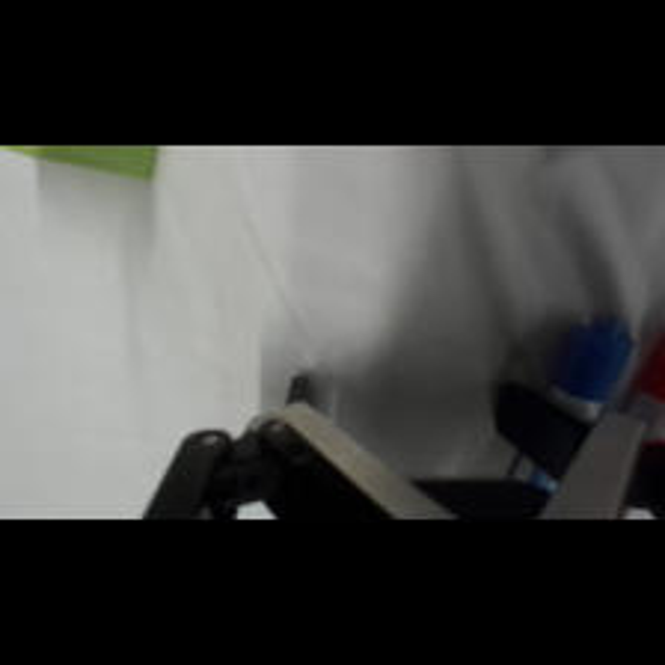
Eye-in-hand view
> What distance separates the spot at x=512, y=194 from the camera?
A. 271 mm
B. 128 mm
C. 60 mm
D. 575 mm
B
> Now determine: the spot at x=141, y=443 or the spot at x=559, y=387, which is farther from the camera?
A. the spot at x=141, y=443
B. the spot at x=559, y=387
A
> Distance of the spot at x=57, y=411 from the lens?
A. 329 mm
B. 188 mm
B
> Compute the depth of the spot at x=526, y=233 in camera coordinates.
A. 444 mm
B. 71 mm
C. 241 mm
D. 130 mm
D
